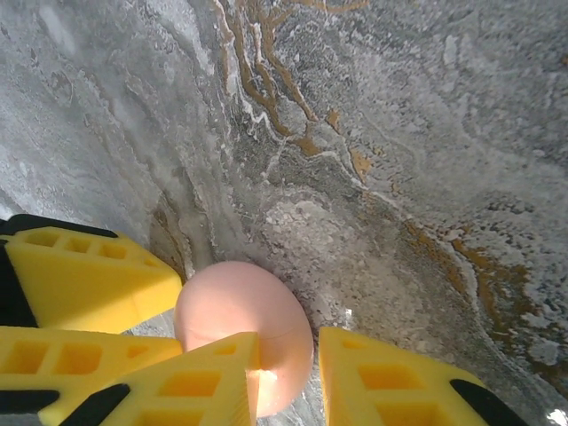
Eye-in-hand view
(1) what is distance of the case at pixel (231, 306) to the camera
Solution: Approx. 0.098 metres.
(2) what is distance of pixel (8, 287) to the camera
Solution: Approx. 0.116 metres.
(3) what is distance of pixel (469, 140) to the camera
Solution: Approx. 0.069 metres.
